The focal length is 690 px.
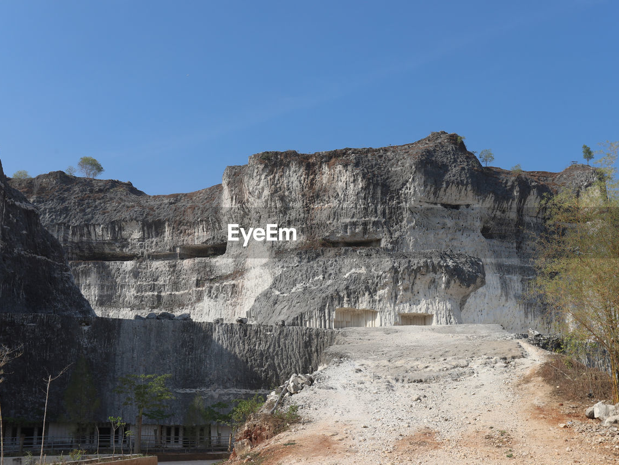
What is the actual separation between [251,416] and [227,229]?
93.6 feet

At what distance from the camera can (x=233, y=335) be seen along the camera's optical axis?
26496 mm

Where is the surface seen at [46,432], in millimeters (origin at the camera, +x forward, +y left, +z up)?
(24601, 9315, -7059)

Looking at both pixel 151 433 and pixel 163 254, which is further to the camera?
pixel 163 254

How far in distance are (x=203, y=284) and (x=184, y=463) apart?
22.8m

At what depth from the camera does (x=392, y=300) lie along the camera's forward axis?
33.9 m

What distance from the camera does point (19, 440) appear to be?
23.6 meters

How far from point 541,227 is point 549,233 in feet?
8.61

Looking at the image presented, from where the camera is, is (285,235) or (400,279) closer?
(400,279)

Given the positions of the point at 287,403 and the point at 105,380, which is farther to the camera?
the point at 105,380

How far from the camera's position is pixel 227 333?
26514mm

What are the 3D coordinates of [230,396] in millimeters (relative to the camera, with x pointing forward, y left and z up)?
(25512, 2927, -6035)

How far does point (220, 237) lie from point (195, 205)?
3583 mm

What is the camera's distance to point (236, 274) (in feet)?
141

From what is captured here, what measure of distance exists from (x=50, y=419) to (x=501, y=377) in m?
15.5

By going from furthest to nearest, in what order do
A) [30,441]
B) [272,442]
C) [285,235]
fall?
[285,235] > [30,441] > [272,442]

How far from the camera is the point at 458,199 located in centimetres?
4233

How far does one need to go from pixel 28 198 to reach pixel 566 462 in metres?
46.3

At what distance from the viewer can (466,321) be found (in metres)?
38.9

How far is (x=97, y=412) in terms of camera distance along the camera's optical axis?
24.5m

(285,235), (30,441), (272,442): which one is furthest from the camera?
(285,235)

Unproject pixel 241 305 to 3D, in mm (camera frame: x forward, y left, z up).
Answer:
(41726, 4067, -4395)

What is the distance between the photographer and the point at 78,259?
163 feet
